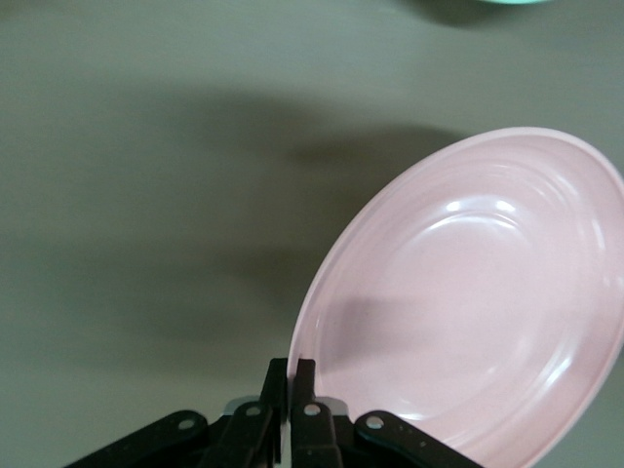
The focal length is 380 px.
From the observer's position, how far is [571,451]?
16.82 inches

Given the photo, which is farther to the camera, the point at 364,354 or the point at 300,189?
the point at 300,189

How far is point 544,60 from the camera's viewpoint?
0.814 feet

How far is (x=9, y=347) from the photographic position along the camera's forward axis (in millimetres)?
322

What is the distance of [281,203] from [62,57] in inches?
6.44

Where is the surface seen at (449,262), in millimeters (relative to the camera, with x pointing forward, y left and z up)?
(200, -72, -13)

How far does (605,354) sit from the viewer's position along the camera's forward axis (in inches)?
8.93

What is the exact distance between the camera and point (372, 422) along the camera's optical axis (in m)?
0.108

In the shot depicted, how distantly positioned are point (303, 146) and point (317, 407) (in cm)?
18.6

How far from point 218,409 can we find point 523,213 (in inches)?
12.61

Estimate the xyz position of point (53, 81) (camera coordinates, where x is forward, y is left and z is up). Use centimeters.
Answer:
(23.7, 16.5, 9.9)

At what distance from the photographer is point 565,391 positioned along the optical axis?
0.747ft

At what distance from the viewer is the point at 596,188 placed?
193mm

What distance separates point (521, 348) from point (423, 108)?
0.165 metres

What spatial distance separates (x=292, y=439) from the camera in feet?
0.331

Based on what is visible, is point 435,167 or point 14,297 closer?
point 435,167

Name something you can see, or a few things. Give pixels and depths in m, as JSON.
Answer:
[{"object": "pink plate", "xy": [468, 312], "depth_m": 0.210}]

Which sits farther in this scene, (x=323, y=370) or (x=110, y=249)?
(x=110, y=249)
